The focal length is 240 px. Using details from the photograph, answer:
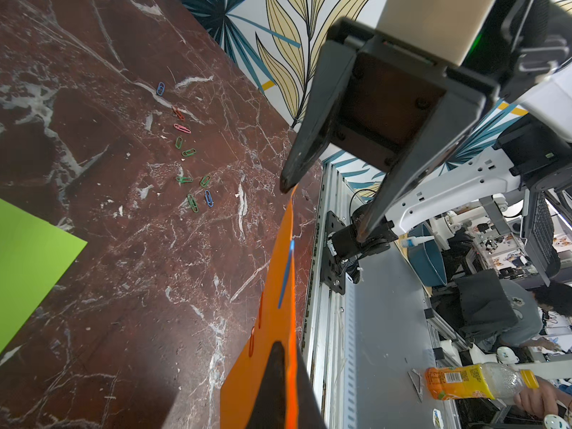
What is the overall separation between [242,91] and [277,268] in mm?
581

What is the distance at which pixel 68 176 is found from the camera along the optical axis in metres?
0.254

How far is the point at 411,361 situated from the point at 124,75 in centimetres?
80.8

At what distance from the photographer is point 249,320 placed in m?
0.337

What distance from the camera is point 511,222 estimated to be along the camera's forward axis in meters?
0.757

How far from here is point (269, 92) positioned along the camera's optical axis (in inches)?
26.82

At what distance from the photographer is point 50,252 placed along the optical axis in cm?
21.8

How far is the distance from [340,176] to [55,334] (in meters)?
0.731

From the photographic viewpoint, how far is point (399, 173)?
12.1 cm

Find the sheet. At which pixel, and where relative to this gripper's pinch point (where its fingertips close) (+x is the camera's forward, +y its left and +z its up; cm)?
[272, 296], offset (-0.4, 0.5, 2.1)

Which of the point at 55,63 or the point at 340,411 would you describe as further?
the point at 340,411

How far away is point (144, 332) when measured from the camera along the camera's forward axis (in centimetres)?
24.4

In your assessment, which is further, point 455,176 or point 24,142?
point 455,176

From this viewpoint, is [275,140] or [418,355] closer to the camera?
[275,140]

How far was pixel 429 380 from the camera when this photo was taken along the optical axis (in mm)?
597

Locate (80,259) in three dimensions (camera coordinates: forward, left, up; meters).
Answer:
(0.231, 0.199, -0.041)

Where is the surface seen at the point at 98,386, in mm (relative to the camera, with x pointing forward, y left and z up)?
(205, 161, -138)

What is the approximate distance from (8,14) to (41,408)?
0.393 meters
